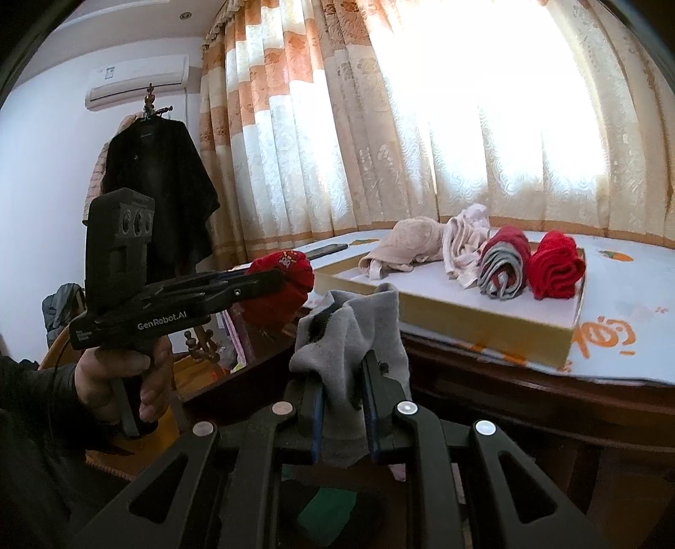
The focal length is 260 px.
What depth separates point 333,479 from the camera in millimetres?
221

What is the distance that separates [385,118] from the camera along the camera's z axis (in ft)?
2.15

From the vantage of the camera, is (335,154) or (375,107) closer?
(375,107)

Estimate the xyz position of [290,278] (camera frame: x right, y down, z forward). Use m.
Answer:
(-0.038, -0.009, 0.195)

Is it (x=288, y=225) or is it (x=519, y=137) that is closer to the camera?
(x=519, y=137)

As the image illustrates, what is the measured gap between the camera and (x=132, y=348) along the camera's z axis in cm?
13.9

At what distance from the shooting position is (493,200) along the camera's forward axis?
55.6 cm

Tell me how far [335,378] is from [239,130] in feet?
5.06

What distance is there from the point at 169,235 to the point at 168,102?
3.654 feet

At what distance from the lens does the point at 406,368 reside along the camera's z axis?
0.13 metres

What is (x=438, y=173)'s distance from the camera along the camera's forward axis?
2.059 ft

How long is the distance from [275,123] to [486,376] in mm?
1160

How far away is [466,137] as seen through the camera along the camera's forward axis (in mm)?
521

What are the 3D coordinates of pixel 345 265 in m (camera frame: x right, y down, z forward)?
(0.006, -0.036, 0.369)

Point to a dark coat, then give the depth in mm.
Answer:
[156, 190], 930 mm

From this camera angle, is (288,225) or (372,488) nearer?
(372,488)

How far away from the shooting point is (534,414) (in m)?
0.12

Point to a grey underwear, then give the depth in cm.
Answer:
(350, 342), 10.6 cm

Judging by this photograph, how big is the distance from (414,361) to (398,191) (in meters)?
0.68
